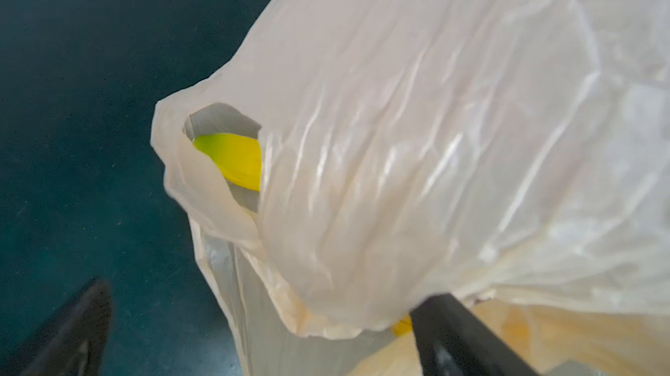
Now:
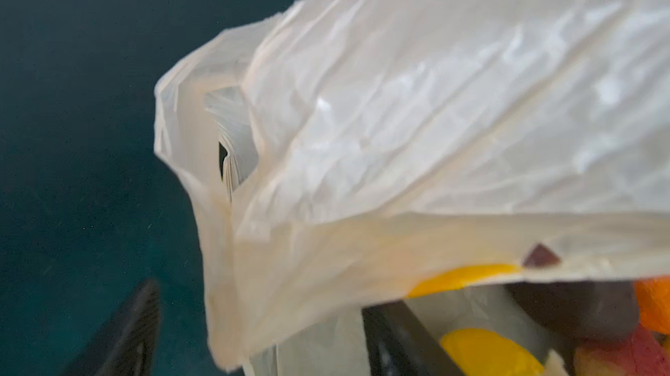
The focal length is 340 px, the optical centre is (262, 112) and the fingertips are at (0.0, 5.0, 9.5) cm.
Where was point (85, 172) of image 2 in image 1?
[47, 122]
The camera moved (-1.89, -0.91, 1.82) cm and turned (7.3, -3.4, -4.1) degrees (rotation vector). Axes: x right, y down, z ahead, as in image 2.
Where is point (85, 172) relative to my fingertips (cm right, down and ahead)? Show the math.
In image 1: (47, 122)
Lens distortion: small, but non-square pixels can throw off triangulation
Depth by eye ≈ 19.4 cm
Right of the camera = (x - centre x) × depth / focal length = (85 - 262) × 19.4 / 340 = -10.1 cm
Down from the camera = (y - centre y) × depth / focal length = (172 - 112) × 19.4 / 340 = 3.4 cm
Offset = (right, down, depth) - fingertips = (-10.1, 3.4, 19.4) - (0.0, 5.0, 9.5) = (-10.1, -1.6, 9.9) cm
Between the fingers? no
